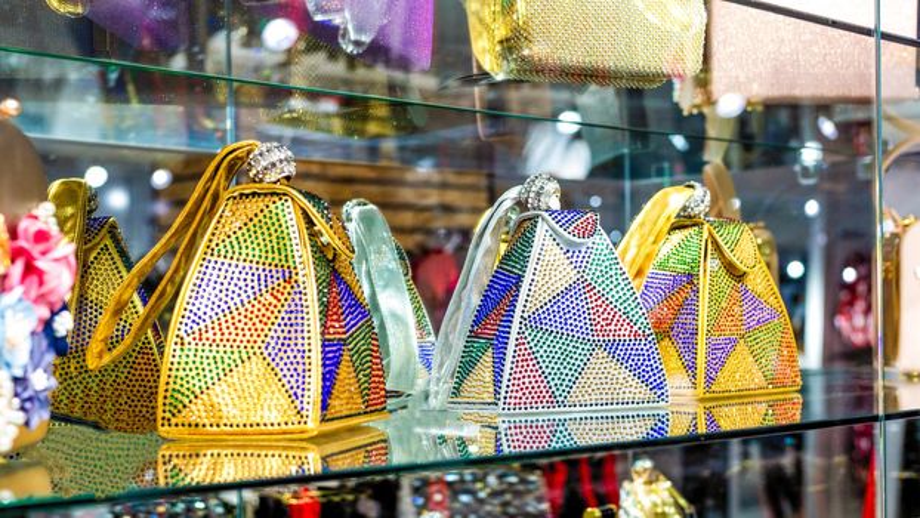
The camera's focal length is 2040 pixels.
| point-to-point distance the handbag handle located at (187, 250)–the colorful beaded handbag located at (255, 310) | 0.09 metres |
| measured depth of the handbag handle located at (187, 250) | 1.37 metres |
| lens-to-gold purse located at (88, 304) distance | 1.39 metres |
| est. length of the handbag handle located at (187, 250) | 0.18 metres |
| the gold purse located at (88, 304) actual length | 0.17 metres |
